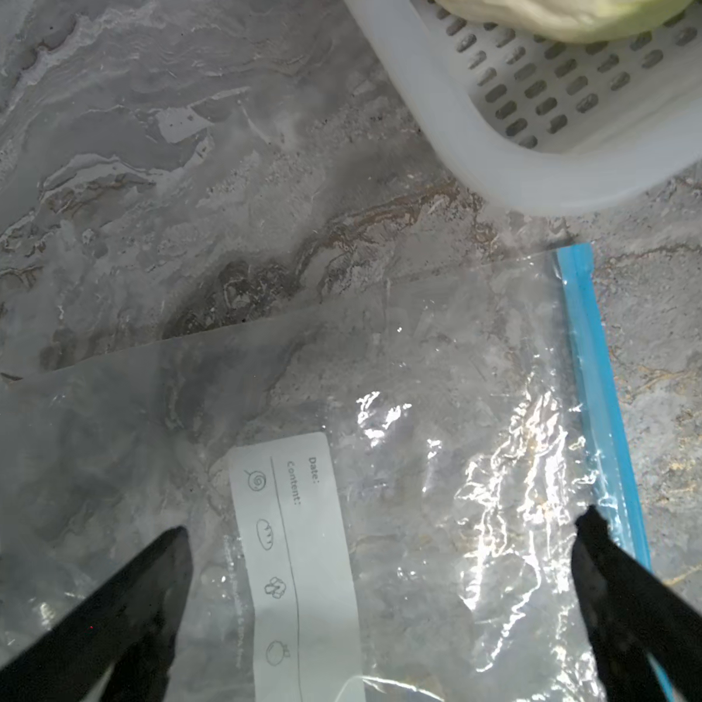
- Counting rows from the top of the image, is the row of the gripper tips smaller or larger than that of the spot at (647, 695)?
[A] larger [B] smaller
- [B] smaller
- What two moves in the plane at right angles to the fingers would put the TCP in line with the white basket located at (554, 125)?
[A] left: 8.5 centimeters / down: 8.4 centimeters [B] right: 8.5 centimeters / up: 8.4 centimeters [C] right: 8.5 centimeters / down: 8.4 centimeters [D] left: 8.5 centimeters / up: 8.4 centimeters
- [B] right: 8.5 centimeters / up: 8.4 centimeters
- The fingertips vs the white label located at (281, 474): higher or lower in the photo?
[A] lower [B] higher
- [A] lower
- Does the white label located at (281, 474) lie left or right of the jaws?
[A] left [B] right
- [A] left
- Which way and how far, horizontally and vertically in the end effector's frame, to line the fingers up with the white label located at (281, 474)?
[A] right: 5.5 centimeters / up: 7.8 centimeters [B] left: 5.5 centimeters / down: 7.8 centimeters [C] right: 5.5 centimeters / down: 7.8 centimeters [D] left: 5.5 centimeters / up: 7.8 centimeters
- [B] left: 5.5 centimeters / down: 7.8 centimeters
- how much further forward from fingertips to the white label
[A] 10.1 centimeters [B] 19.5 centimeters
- [A] 10.1 centimeters
